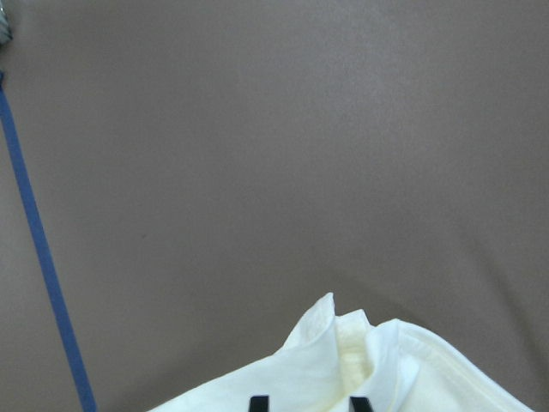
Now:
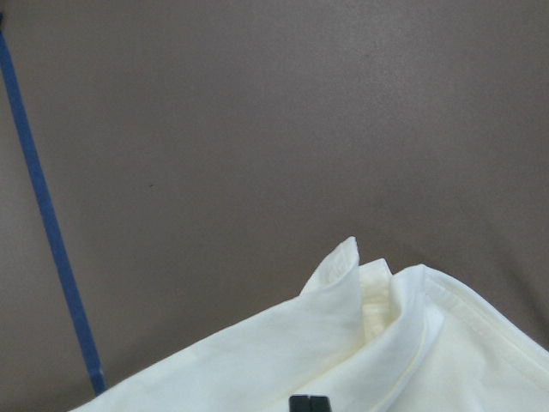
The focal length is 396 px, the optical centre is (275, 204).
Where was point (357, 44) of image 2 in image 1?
[334, 102]
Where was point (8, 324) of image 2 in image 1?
[8, 370]
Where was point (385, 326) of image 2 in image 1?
[363, 376]
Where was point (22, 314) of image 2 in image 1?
[22, 360]
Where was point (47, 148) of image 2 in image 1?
[46, 200]
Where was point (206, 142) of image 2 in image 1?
[195, 194]
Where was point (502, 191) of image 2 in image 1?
[472, 243]
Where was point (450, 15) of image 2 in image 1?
[421, 75]
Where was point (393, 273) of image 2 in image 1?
[371, 324]
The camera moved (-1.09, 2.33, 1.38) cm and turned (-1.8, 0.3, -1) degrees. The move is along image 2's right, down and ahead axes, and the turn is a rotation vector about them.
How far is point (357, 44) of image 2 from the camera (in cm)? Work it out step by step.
Same point in image 1: (334, 102)
Lens distortion: small
With the camera's turn undone = (334, 102) rotated by (1.8, -0.3, 1) degrees = (334, 90)
Shift in y = 90 − 44 = 46 px
Pixels from centre = 90 − 204 = -114 px
Depth = (focal length × move down − pixels from centre × move ahead) / shift = (396 × 2.33 − (-114) × 1.38) / 46 = (922.68 − (-157.32)) / 46 = 1080 / 46 = 23.5 cm
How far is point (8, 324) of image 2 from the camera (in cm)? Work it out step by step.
Same point in image 1: (8, 370)
Lens distortion: small
With the camera's turn undone = (8, 370) rotated by (1.8, -0.3, 1) degrees = (6, 351)
Shift in y = 351 − 324 = 27 px
Pixels from centre = 351 − 204 = 147 px
Depth = (focal length × move down − pixels from centre × move ahead) / shift = (396 × 2.33 − 147 × 1.38) / 27 = (922.68 − 202.86) / 27 = 719.82 / 27 = 26.7 cm
